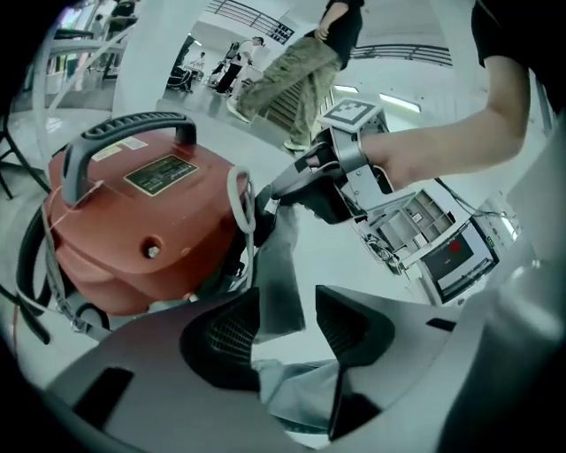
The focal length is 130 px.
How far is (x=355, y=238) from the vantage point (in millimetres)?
1504

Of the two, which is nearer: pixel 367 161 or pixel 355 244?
pixel 367 161

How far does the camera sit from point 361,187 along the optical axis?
129 millimetres

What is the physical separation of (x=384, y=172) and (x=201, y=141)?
1061 millimetres

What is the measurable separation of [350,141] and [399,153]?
0.059 meters

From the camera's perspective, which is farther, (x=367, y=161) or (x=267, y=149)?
(x=267, y=149)

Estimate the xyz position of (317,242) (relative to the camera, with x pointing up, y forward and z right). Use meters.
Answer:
(-0.141, 0.983, 0.247)

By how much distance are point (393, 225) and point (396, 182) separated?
297.6cm

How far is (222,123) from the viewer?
0.710m

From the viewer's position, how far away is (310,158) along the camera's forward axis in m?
0.169

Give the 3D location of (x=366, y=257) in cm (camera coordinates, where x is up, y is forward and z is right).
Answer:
(-38.7, 136.4, 93.9)

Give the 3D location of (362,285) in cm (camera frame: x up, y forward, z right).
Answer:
(-51.9, 98.2, 65.9)

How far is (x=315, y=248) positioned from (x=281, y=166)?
2.351ft

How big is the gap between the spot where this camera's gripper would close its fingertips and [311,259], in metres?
0.755

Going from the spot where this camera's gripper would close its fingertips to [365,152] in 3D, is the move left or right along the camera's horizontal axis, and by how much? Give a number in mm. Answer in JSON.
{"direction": "right", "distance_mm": 83}

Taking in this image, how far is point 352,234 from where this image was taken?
1.523 m

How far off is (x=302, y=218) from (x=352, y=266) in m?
0.611

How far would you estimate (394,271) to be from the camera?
5.190 feet

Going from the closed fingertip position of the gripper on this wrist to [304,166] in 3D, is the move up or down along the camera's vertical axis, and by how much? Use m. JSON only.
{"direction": "up", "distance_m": 0.131}

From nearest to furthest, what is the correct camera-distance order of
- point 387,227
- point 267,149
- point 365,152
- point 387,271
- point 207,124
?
point 365,152 < point 207,124 < point 267,149 < point 387,271 < point 387,227

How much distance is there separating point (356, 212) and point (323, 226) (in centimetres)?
107.7

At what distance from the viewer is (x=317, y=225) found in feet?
3.804

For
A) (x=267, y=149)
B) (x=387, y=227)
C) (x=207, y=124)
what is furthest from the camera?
(x=387, y=227)

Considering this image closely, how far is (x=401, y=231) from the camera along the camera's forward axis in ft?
6.860

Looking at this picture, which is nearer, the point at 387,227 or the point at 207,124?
the point at 207,124

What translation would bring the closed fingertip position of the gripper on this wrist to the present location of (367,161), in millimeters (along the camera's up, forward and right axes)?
(123, 17, 84)

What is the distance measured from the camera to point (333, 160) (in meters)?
0.156
